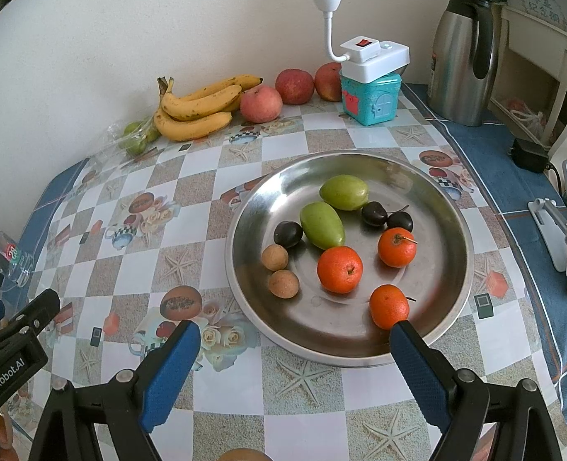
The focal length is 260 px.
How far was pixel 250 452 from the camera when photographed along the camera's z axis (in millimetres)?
145

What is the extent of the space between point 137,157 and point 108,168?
89mm

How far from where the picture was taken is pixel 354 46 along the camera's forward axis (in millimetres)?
261

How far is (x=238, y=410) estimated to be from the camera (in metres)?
0.171

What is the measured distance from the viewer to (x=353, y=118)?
0.387 meters

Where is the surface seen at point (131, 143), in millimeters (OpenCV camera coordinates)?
(-307, -181, 429)

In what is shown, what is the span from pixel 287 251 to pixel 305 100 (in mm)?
321

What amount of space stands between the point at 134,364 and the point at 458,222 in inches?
14.07

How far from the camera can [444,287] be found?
7.50 inches

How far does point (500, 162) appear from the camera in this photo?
28.6 centimetres

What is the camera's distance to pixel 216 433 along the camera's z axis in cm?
15.9

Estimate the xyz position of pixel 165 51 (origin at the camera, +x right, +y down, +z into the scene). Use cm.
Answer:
(-25.1, -38.6, 40.0)

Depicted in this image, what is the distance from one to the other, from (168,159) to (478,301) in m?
0.487

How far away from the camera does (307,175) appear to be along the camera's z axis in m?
0.292

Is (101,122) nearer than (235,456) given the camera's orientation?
No

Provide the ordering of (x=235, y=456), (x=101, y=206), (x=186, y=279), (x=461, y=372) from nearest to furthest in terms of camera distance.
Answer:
(x=461, y=372)
(x=235, y=456)
(x=186, y=279)
(x=101, y=206)

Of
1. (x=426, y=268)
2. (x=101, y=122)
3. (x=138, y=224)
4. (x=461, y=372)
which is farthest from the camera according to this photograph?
(x=101, y=122)

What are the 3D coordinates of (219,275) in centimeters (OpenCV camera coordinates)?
(-6.6, 4.5, 25.5)

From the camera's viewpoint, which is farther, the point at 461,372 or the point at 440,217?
the point at 440,217

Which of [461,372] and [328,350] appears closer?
[461,372]

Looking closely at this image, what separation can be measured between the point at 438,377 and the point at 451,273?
0.168 metres

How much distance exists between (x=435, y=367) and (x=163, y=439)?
0.238m

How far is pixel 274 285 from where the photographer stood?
21.6 cm
